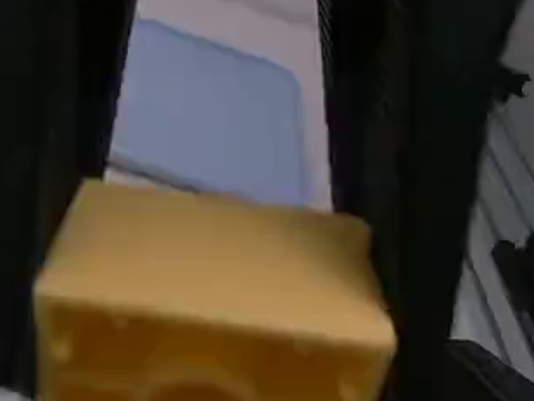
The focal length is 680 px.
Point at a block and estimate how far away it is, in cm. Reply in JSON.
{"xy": [215, 336], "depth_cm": 5.9}
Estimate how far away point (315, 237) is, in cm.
7.1
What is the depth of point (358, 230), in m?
0.074
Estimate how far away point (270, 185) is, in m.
0.573
